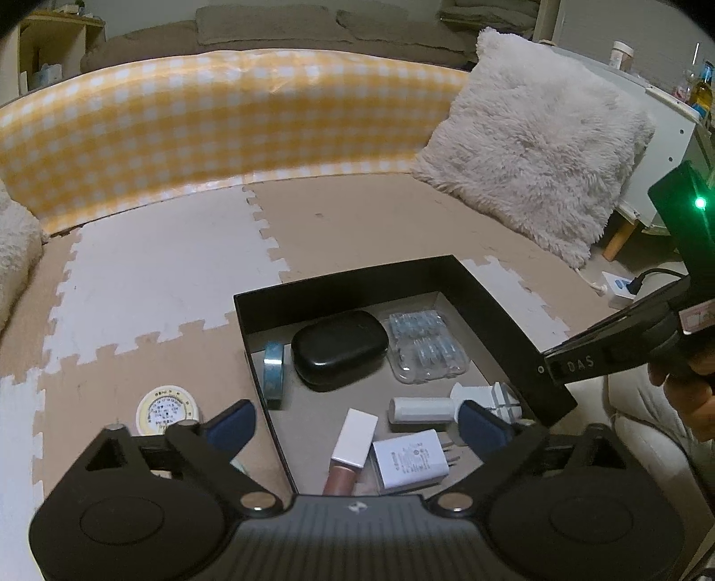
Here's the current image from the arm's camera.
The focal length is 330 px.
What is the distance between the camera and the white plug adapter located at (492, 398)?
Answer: 25.1 cm.
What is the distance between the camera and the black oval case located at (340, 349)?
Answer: 25.2 cm.
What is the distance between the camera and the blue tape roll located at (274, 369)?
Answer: 22.6 cm.
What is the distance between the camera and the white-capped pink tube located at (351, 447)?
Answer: 19.8 cm.
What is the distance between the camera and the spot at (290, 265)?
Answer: 36.1 cm.
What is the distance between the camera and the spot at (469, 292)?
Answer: 28.1 cm.
